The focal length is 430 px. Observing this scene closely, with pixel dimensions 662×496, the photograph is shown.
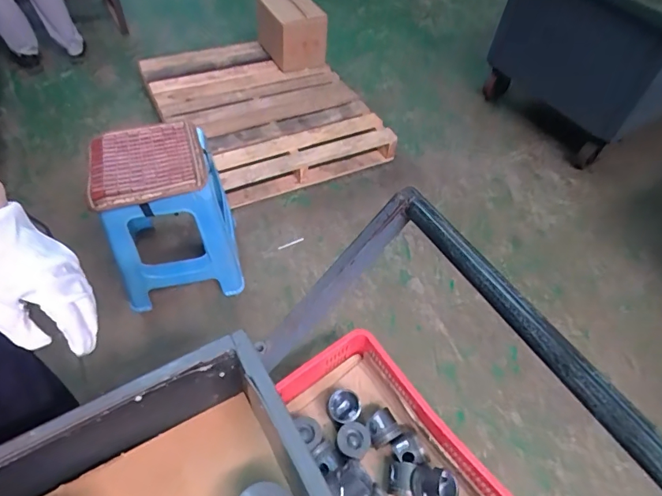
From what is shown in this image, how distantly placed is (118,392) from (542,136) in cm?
205.0

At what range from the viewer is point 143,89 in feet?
6.24

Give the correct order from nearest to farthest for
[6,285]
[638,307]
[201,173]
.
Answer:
[6,285] → [201,173] → [638,307]

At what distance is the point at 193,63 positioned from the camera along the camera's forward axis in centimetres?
187.8

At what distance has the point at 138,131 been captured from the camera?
3.777 ft

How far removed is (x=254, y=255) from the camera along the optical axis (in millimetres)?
1505

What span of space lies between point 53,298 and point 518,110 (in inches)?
84.23

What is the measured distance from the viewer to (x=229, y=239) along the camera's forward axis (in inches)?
49.51

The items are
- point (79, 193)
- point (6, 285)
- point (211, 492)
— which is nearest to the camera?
point (6, 285)

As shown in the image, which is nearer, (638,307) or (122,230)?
(122,230)

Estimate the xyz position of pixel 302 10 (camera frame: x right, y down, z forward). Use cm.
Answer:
(-11.7, -96.5, 173.8)

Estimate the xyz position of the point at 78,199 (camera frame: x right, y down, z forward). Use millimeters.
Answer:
(-973, -188, 1652)

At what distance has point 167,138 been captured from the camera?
1.15 m

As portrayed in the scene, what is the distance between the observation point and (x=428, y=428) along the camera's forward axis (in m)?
1.07

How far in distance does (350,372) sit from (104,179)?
823 millimetres

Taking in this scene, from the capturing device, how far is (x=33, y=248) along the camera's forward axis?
38.3 centimetres

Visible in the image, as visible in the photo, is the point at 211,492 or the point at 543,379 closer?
the point at 211,492

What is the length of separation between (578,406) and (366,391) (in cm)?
60.3

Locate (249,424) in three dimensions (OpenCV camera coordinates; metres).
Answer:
(-0.128, 0.276, 0.669)

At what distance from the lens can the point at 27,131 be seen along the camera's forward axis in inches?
64.75

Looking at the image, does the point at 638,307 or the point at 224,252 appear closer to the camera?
the point at 224,252

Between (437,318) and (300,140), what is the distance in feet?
2.83

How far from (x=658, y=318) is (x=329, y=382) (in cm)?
111.2
